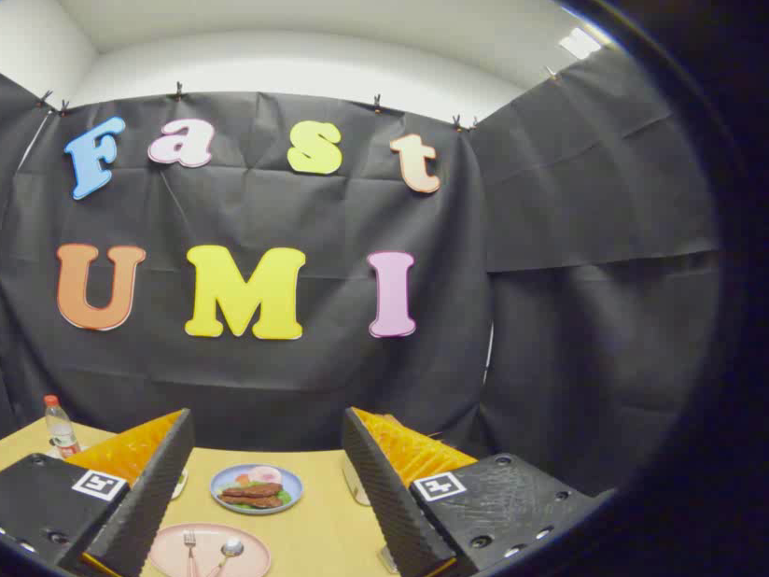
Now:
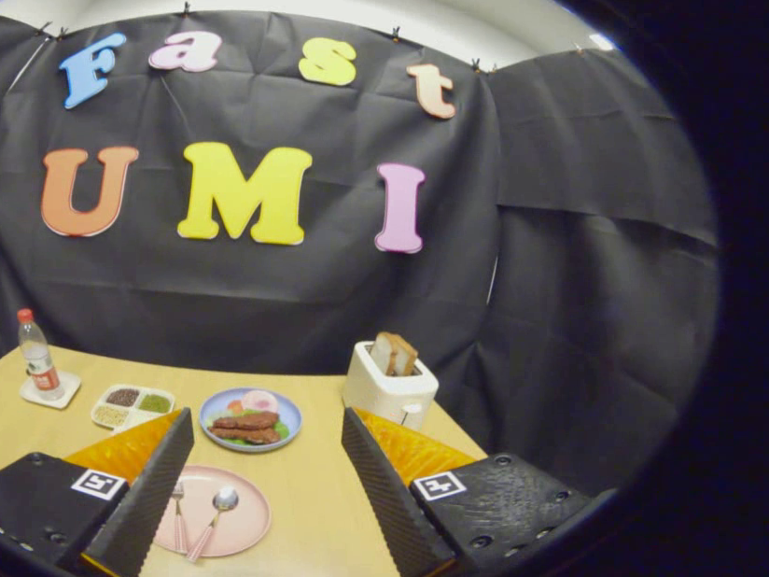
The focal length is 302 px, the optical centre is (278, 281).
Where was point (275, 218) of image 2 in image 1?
[274, 316]
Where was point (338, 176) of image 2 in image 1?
[331, 271]
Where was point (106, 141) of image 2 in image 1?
[115, 238]
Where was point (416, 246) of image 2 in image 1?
[410, 329]
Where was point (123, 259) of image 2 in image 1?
[137, 352]
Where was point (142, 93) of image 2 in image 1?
[144, 189]
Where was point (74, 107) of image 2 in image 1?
[82, 199]
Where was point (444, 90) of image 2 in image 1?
[428, 160]
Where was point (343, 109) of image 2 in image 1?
[332, 200]
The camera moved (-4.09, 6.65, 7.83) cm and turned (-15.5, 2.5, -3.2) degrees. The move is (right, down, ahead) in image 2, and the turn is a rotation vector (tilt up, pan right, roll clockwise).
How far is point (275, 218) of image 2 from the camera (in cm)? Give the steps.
Match in image 1: (274, 316)
Lens distortion: too large to triangulate
Depth by eye: about 79.3 cm
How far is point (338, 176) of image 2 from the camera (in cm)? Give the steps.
Match in image 1: (331, 271)
Lens distortion: too large to triangulate
Depth by eye: about 79.9 cm
